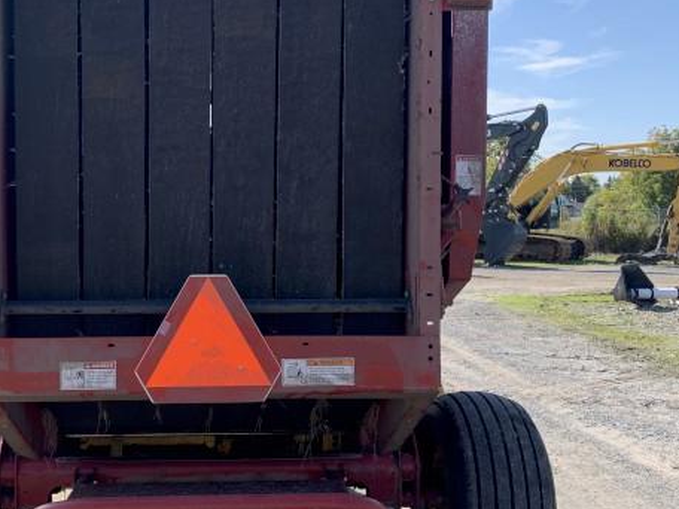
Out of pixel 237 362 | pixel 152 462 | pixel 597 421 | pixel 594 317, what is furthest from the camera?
pixel 594 317

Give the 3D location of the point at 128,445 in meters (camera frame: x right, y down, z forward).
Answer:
(-0.96, 0.87, 4.11)

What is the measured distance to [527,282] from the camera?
24316 mm

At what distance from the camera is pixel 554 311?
16906 millimetres

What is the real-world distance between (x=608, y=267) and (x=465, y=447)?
94.3ft

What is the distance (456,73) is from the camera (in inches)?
143

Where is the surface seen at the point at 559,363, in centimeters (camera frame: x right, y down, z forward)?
(261, 131, 1121)

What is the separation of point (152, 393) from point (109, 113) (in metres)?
1.09

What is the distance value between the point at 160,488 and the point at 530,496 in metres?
1.52

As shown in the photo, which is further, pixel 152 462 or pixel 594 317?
pixel 594 317

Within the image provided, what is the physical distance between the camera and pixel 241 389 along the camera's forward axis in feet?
10.6

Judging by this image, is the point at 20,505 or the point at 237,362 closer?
the point at 237,362

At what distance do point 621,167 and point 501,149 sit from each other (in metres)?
5.02

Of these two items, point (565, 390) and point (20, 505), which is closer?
point (20, 505)

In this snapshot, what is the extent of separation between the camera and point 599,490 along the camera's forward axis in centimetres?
611

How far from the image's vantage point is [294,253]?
3.57 m

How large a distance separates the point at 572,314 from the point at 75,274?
1403 cm

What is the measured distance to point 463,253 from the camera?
377 cm

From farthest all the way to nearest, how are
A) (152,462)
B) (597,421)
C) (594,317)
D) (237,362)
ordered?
1. (594,317)
2. (597,421)
3. (152,462)
4. (237,362)

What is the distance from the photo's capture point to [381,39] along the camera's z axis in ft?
11.7

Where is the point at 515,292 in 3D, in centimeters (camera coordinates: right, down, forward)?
(395, 85, 2107)

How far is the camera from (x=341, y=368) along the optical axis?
3366 mm

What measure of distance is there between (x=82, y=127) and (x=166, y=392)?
1.07m
